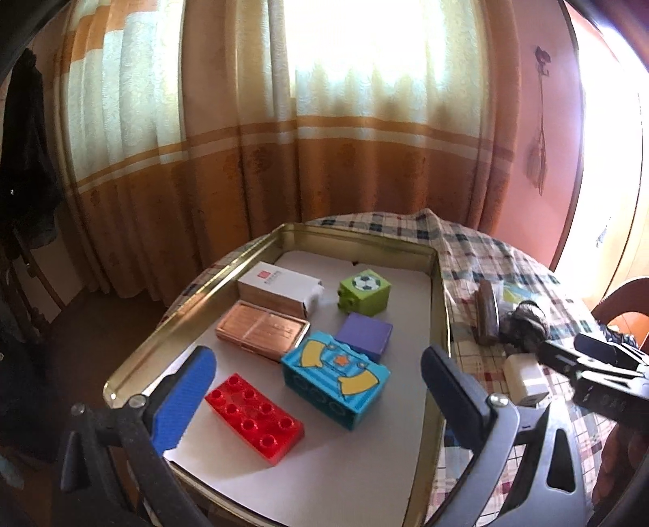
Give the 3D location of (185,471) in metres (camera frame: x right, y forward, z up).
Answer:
(-0.086, 0.108, -0.127)

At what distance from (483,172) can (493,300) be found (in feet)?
1.625

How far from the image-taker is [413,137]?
1.746ft

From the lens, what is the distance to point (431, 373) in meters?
0.093

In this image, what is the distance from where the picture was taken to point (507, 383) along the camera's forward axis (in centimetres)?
15.6

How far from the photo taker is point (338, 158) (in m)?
0.624

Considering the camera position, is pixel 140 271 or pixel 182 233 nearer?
pixel 182 233

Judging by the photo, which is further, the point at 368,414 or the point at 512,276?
the point at 512,276

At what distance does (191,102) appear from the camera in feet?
1.537

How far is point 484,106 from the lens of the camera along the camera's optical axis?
41.5 cm

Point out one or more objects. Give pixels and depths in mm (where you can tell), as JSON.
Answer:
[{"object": "blue printed block", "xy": [337, 377], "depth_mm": 145}, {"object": "purple block", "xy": [365, 336], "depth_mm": 188}, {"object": "gold-rimmed tin tray", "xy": [440, 308]}, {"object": "red studded brick", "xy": [255, 421], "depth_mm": 126}, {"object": "copper case", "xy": [262, 330], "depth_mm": 196}, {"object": "green football block", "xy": [365, 291], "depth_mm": 217}]

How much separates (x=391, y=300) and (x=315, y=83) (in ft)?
1.919

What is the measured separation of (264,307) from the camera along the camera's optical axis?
21.8 centimetres

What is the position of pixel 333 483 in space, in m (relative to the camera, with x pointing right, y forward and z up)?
(0.010, 0.111, -0.125)

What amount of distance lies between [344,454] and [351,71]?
0.737 meters

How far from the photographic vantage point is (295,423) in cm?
12.8

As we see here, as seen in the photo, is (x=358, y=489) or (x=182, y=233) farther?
(x=182, y=233)

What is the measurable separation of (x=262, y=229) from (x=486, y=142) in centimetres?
72.4
